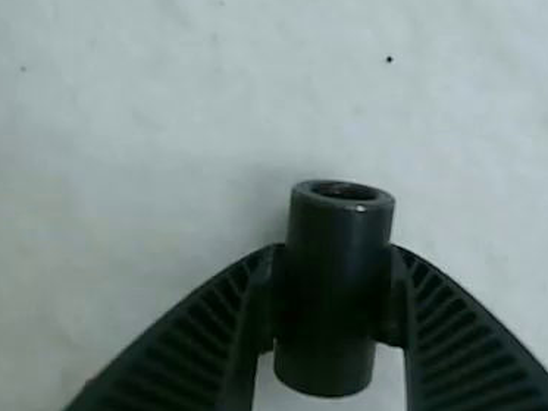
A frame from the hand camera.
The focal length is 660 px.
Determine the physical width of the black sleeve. 1.8cm.
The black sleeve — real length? 3.9cm.
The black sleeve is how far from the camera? 11.5cm.
